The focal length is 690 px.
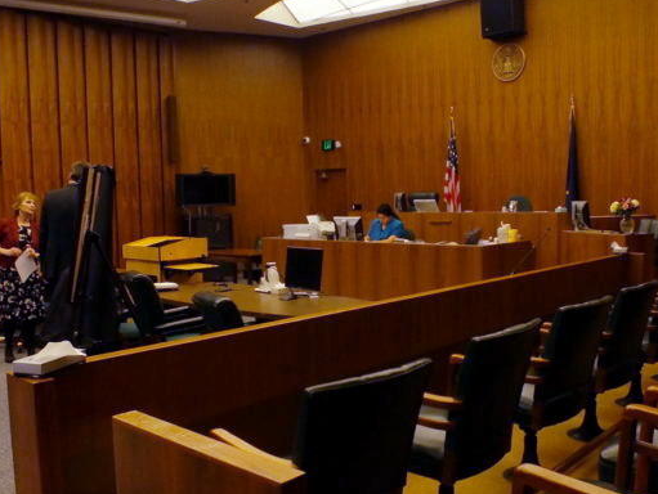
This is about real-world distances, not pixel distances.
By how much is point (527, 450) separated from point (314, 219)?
4.92 metres

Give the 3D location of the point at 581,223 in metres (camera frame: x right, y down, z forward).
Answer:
(2.27, -0.21, 6.15)

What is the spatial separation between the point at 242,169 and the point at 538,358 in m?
9.90

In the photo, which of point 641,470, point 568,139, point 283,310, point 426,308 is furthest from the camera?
point 568,139

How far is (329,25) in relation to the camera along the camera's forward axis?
11.4 m

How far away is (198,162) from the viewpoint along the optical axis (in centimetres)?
1169

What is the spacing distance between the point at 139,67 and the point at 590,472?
987cm

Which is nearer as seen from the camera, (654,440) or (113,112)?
(654,440)

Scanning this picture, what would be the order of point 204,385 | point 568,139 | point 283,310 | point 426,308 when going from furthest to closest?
point 568,139, point 283,310, point 426,308, point 204,385

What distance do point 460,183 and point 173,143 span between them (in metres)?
4.68

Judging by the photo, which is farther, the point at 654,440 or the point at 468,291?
the point at 468,291

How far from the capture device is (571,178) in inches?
351

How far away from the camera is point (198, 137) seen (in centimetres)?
1169

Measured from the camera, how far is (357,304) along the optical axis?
165 inches

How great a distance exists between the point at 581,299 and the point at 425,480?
2262mm

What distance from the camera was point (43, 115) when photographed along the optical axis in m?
10.1

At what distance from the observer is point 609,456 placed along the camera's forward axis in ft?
7.02

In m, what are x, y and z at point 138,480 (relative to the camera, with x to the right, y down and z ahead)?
(-0.42, 0.52, 1.55)

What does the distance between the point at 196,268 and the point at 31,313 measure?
1601 millimetres

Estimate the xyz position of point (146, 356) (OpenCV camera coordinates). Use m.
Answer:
(-0.57, 0.35, 2.21)

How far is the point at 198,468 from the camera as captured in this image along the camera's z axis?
138cm

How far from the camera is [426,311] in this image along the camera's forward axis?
339 centimetres
